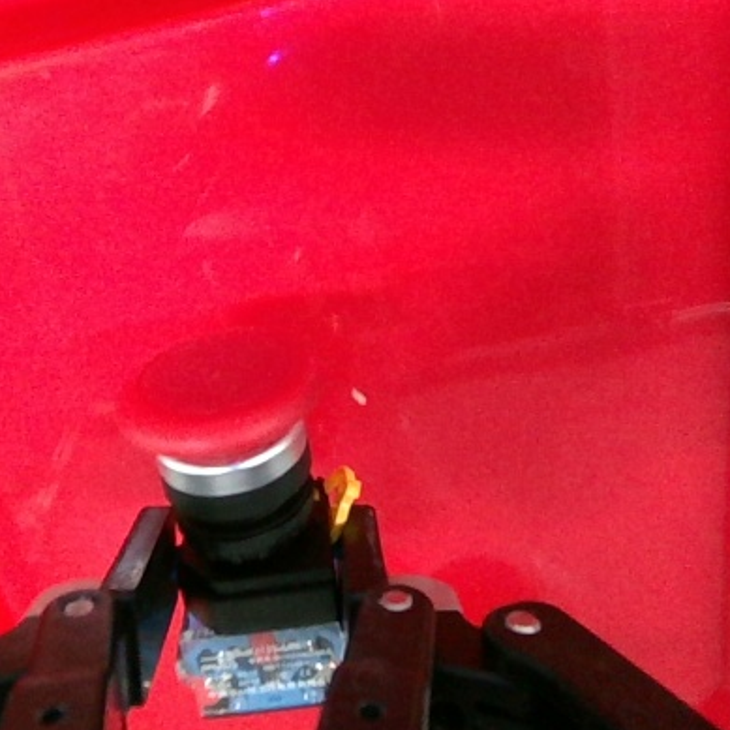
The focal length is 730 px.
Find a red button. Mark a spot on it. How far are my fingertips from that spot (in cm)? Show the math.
Where the fingertips would meet: at (258, 579), depth ≈ 16.4 cm
Red button: at (220, 395), depth ≈ 13.0 cm
Ahead = object depth - fingertip depth = 13.0 - 16.4 = -3.4 cm
Right of the fingertips ≈ -0.5 cm
Down from the fingertips ≈ -4.6 cm
Total distance = √(ahead² + right² + down²) = √((-3.4)² + (-0.5)² + (-4.6)²) = 5.7 cm
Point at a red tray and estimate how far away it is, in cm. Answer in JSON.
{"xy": [520, 122], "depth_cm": 15.5}
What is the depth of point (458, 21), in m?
0.146
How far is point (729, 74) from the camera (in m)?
0.150
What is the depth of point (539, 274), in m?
0.170
